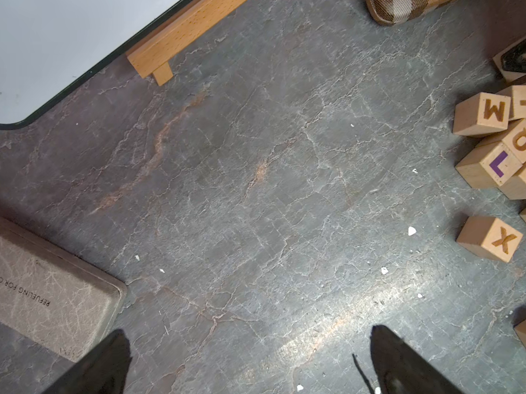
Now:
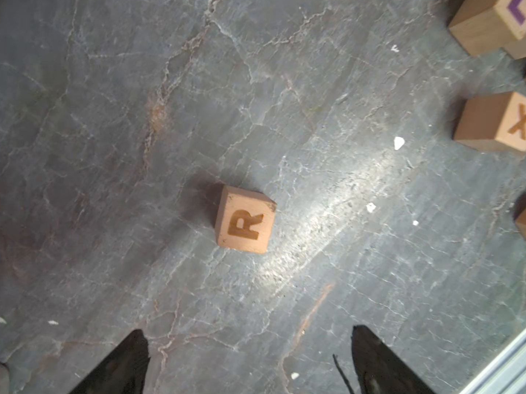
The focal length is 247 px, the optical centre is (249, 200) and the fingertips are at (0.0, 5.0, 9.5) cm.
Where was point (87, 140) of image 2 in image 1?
[221, 173]
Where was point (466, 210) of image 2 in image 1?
[466, 301]
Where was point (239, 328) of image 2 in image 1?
[269, 325]
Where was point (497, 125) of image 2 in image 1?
[484, 237]
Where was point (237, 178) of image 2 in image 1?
[296, 220]
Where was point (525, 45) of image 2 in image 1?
[511, 191]
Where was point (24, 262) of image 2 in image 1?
[163, 228]
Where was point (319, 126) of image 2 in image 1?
[355, 203]
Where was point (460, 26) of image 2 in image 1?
[462, 168]
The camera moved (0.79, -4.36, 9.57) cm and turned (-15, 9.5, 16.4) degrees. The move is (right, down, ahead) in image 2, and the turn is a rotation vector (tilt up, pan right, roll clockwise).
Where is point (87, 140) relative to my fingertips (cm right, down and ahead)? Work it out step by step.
In image 1: (221, 173)
Lens distortion: small
Without the rotation = (221, 173) rotated by (15, -9.5, -16.4) degrees = (158, 119)
Parallax in x = 158 - 87 = 71 px
Pixels from centre = 158 - 249 = -91 px
Depth = (focal length * move right - pixels from centre * move ahead) / parallax = (247 * 0.79 - (-91) * 9.57) / 71 = (195.13 - (-870.87)) / 71 = 1066 / 71 = 15.0 cm
Right of the camera ≈ -9.8 cm
Down from the camera ≈ -3.5 cm
Offset = (right, down, depth) - fingertips = (-9.8, -3.5, 15.0) - (0.0, 5.0, 9.5) = (-9.8, -8.5, 5.5) cm
Between the fingers? no
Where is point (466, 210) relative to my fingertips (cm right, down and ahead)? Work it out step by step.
In image 1: (466, 301)
Lens distortion: small
Without the rotation = (466, 301) rotated by (15, -9.5, -16.4) degrees = (404, 176)
Parallax in x = 404 - 466 = -62 px
Pixels from centre = 404 - 249 = 155 px
Depth = (focal length * move right - pixels from centre * move ahead) / parallax = (247 * 0.79 - 155 * 9.57) / (-62) = (195.13 - 1483.35) / (-62) = -1288.22 / (-62) = 20.8 cm
Right of the camera = (x - centre x) * depth / focal length = (466 - 249) * 20.8 / 247 = 18.3 cm
Down from the camera = (y - centre y) * depth / focal length = (210 - 200) * 20.8 / 247 = 0.8 cm
Offset = (right, down, depth) - fingertips = (18.3, 0.8, 20.8) - (0.0, 5.0, 9.5) = (18.3, -4.2, 11.3) cm
Between the fingers? no
